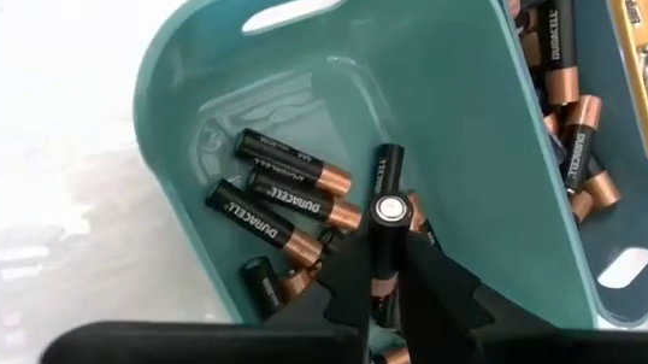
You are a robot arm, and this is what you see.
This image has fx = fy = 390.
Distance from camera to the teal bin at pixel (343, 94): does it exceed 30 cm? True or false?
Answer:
false
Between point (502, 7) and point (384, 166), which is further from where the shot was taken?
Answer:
Point (384, 166).
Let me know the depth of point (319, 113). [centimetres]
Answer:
Maybe 14.5 cm.
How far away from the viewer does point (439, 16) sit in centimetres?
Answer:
Roughly 12.0 cm.
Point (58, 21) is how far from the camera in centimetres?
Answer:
It's about 11.4 cm away.
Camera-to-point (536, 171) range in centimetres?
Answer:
Approximately 12.3 cm.
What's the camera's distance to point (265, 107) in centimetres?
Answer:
About 13.4 cm from the camera.
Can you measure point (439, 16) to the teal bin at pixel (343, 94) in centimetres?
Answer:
That's roughly 4.4 cm.
